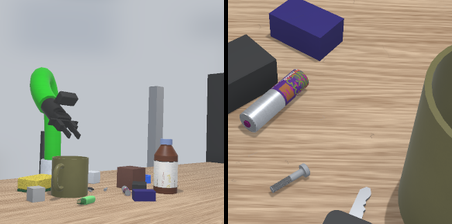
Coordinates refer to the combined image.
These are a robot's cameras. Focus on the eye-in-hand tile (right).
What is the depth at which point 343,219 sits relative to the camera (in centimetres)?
24.1

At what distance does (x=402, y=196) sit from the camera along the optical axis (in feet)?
0.790

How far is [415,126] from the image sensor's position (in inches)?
8.39

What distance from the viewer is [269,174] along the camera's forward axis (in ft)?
0.857

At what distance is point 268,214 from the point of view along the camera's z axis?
0.244 metres

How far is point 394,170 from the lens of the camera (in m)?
0.267

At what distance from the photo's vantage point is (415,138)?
0.211 metres

